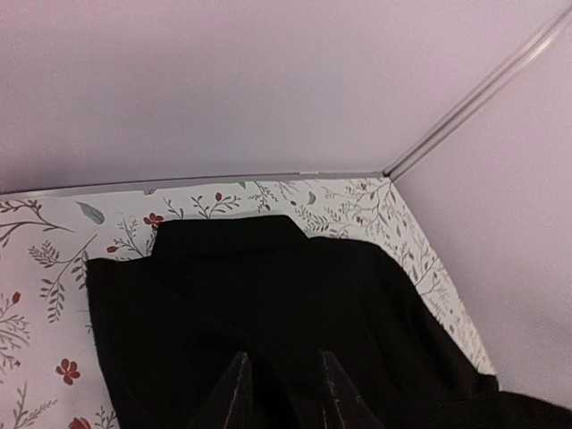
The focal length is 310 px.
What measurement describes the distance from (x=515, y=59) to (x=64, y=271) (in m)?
0.729

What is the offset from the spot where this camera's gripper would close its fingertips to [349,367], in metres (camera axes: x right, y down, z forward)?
(0.064, 0.102, 0.173)

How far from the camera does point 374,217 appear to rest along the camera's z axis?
18.86 inches

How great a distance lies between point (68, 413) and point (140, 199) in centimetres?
18.7

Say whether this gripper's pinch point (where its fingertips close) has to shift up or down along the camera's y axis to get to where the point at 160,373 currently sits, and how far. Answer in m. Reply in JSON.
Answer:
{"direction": "down", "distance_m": 0.059}

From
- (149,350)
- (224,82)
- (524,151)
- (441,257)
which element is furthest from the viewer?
(441,257)

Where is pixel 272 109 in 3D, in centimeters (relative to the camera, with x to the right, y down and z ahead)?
(-1.1, -9.9, 28.9)

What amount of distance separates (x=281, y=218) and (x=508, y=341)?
56.3 centimetres

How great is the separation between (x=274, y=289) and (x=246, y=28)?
22.0cm

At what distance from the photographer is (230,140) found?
0.300 metres

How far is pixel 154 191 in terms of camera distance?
27.0 cm

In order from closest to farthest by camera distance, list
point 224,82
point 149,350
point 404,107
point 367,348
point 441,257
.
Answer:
1. point 149,350
2. point 224,82
3. point 367,348
4. point 404,107
5. point 441,257

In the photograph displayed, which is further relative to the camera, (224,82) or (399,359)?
(399,359)

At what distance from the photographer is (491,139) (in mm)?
496

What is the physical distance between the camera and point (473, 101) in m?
0.495

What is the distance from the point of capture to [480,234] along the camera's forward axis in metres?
0.529

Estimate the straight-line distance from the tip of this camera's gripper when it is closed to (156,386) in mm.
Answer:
131

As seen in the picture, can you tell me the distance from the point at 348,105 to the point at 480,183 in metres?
0.371

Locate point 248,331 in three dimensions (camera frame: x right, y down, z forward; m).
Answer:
(-0.029, 0.099, 0.235)

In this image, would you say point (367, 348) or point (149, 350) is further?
point (367, 348)

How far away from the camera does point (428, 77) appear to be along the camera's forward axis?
1.202 feet

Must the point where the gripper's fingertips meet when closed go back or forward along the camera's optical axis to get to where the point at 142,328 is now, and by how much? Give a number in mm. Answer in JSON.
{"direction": "forward", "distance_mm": 92}

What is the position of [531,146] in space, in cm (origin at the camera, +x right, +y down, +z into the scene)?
(47.2, -12.2, 43.8)

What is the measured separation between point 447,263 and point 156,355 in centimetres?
59.5

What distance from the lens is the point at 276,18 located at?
193 mm

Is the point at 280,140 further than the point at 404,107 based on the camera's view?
No

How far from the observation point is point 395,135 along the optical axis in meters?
0.500
